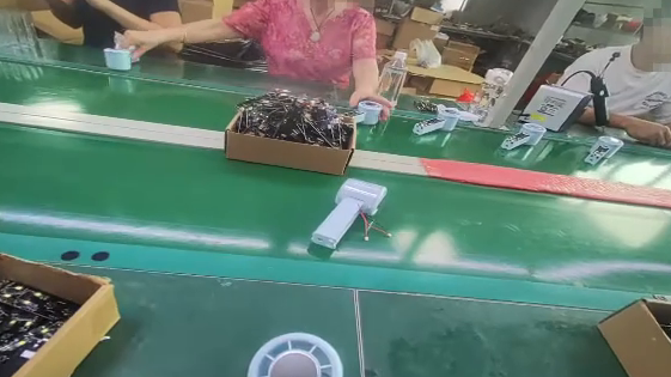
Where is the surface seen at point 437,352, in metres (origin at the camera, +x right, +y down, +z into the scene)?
(0.095, 0.203, 0.357)

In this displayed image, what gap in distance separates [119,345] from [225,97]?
1114 millimetres

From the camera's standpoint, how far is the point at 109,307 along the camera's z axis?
0.30 m

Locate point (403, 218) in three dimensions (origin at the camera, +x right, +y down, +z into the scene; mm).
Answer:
(99, 58, 555)

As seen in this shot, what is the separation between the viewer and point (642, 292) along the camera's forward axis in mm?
510

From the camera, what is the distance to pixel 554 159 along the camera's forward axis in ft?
4.36

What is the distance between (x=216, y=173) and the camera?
0.60 meters

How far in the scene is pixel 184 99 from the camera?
125.6cm

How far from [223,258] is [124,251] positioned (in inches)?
4.08

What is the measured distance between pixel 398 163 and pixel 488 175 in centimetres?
17.9

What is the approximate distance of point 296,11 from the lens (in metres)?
1.12

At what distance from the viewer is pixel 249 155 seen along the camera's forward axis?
614 mm

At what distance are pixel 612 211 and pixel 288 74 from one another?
0.95 metres

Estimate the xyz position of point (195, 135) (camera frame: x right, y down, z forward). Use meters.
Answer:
(-0.242, -0.122, 0.639)

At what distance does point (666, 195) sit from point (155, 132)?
1.07 meters

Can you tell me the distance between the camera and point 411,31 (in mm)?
3971

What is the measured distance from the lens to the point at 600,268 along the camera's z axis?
541 mm

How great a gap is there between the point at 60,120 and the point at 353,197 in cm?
55.1
